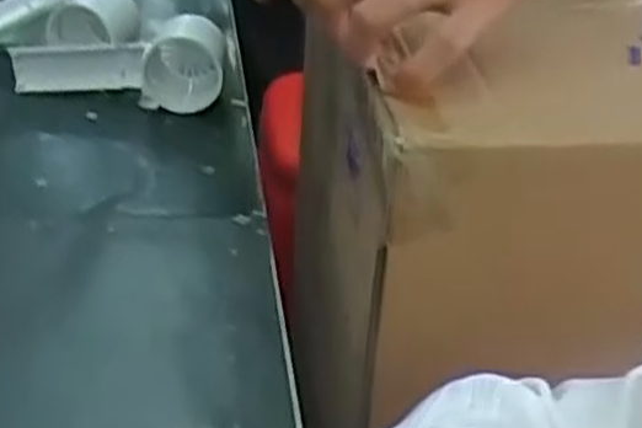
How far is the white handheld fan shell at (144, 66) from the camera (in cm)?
72.6
